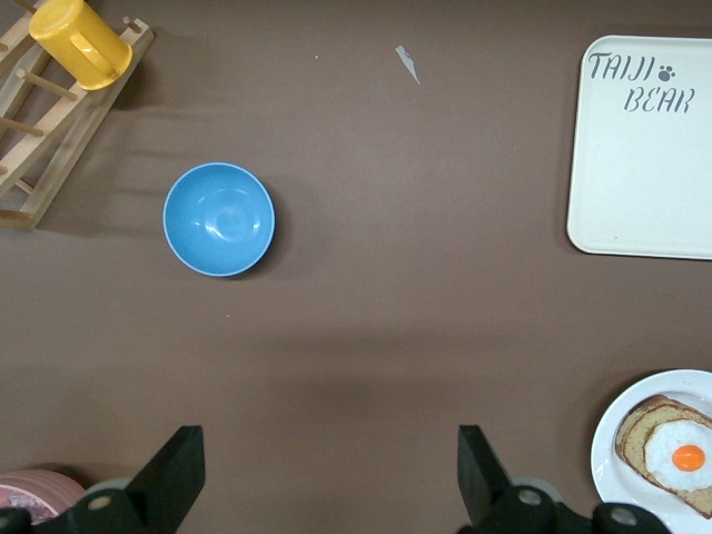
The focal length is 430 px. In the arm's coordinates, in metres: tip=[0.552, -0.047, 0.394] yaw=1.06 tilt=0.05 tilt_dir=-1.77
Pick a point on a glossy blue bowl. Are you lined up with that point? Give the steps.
Glossy blue bowl: at (218, 210)
Spot straight below the gripper: (366, 288)
Offset right in the picture ≈ -0.187 m
Offset up in the picture ≈ 0.103 m
Picture right, in the arm's axes = (cos(yaw), sin(yaw)) = (cos(1.06), sin(1.06)) = (0.489, 0.872)
Picture up, in the arm's axes = (-sin(yaw), cos(yaw)) = (-0.872, 0.489)
Move = offset right × picture right + offset up × picture up = -0.187 × (0.489, 0.872) + 0.103 × (-0.872, 0.489) = (-0.181, -0.113) m
New position = tip + move = (0.552, -0.047) + (-0.181, -0.113) = (0.371, -0.160) m
Distance to move = √((-0.181)² + (-0.113)²) = 0.213 m
Lined up (within 0.02 m)? 0.213 ≥ 0.02, so no
